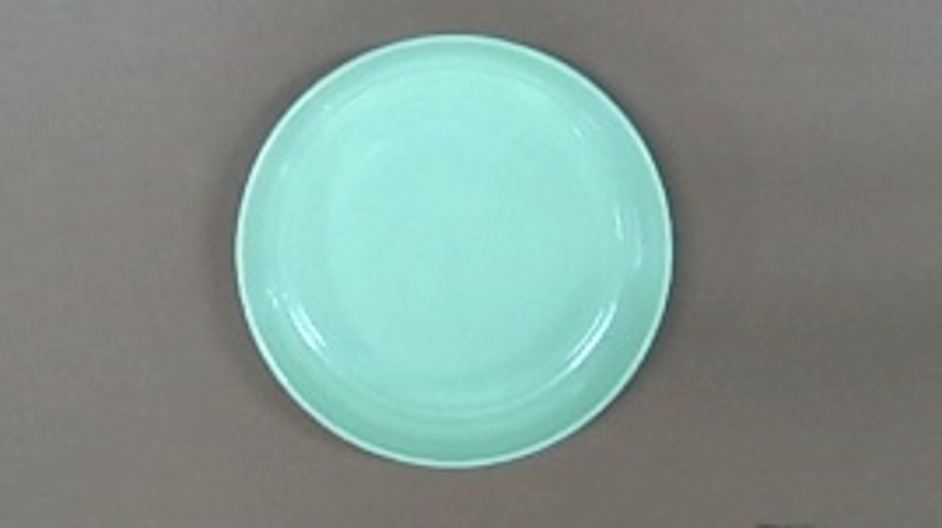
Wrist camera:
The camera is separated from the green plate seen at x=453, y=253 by twenty-five inches.
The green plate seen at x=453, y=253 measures eight inches across.
